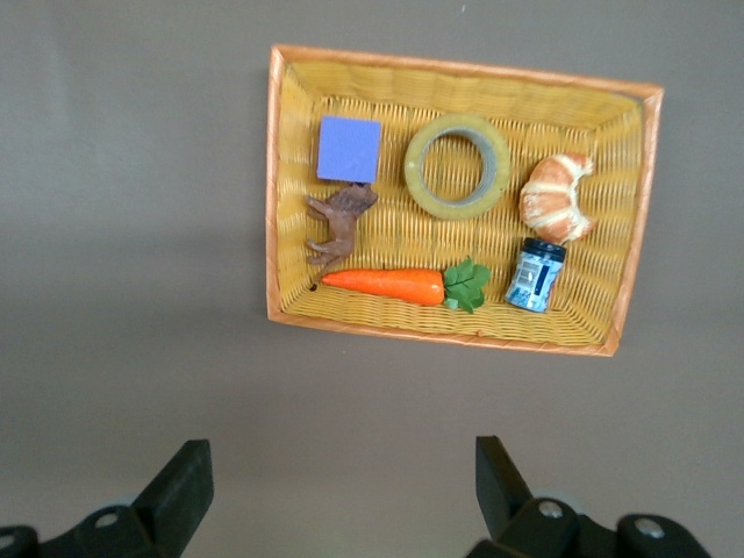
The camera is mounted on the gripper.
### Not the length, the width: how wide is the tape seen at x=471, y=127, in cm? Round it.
11 centimetres

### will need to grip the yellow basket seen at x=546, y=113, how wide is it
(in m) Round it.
0.39 metres

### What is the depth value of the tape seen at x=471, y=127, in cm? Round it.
46 centimetres

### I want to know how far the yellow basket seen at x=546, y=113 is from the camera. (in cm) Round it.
48 centimetres

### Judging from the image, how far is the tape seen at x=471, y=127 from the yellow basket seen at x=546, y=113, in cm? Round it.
9 centimetres

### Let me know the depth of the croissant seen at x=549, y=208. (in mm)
480 millimetres

